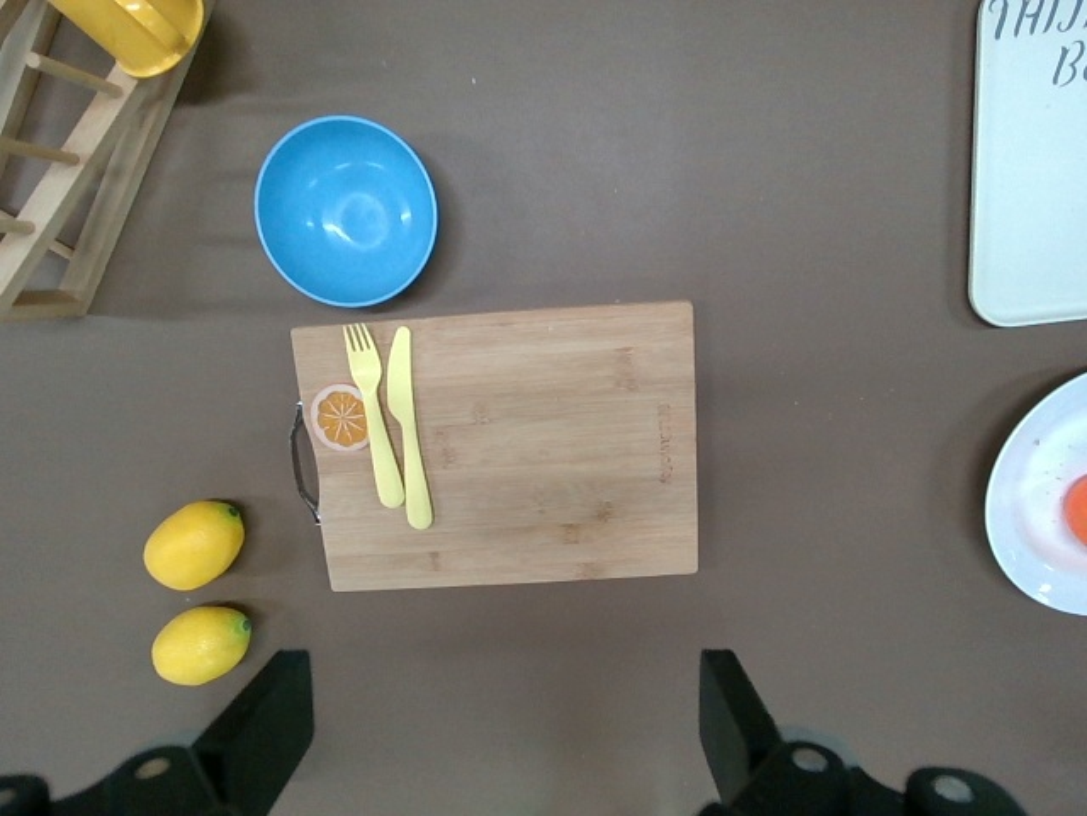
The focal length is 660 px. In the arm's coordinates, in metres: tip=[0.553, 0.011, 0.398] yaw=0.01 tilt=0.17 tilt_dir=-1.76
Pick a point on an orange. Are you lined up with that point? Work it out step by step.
Orange: at (337, 415)
Where the gripper would land: (551, 370)
Error right in the picture ≈ -0.180 m
Error up in the picture ≈ -0.034 m
Picture right, in the arm's axes = (cos(yaw), sin(yaw)) = (cos(0.01), sin(0.01)) = (1.000, 0.010)
Picture up, in the arm's axes = (-sin(yaw), cos(yaw)) = (-0.010, 1.000)
Move = error right · picture right + error up · picture up = -0.180 · (1.000, 0.010) + (-0.034) · (-0.010, 1.000) = (-0.180, -0.036) m
New position = tip + move = (0.553, 0.011) + (-0.180, -0.036) = (0.373, -0.025) m
Length of the move = √((-0.180)² + (-0.036)²) = 0.184 m
Lined up (within 0.02 m)? 0.184 ≥ 0.02, so no
